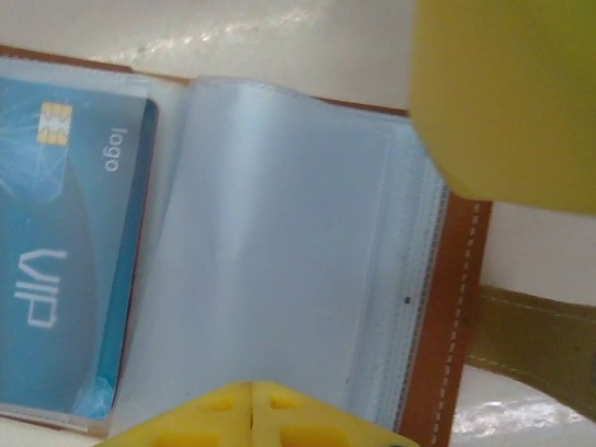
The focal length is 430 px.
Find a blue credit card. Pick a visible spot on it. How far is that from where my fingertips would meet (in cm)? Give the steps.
Where the fingertips would meet: at (253, 404), depth ≈ 9.4 cm
Blue credit card: at (44, 184), depth ≈ 11.5 cm
Forward = object depth - fingertip depth = 11.5 - 9.4 = 2.1 cm
Right of the fingertips ≈ -5.6 cm
Down from the fingertips ≈ -5.1 cm
Total distance = √(forward² + right² + down²) = √(2.1² + (-5.6)² + (-5.1)²) = 7.9 cm
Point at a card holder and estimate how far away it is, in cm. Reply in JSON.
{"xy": [426, 384], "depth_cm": 11.4}
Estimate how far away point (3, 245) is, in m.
0.12
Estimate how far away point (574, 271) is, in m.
0.11
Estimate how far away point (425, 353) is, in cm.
11.4
